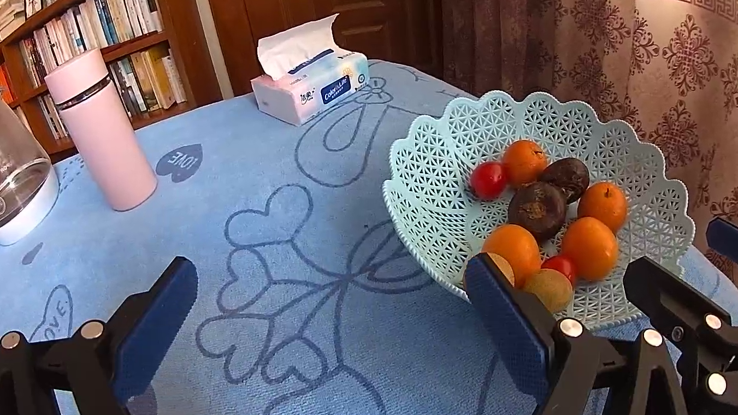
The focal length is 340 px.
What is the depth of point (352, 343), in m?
0.169
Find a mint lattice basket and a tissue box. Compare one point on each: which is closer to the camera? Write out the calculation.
Mint lattice basket: at (442, 224), depth ≈ 21.8 cm
Tissue box: at (314, 86), depth ≈ 38.5 cm
Comparison: 21.8 < 38.5
Answer: mint lattice basket
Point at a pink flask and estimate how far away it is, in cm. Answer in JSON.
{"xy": [83, 93], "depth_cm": 24.0}
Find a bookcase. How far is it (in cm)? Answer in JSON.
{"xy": [181, 32], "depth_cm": 93.9}
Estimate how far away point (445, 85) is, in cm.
42.8
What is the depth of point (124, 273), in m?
0.231
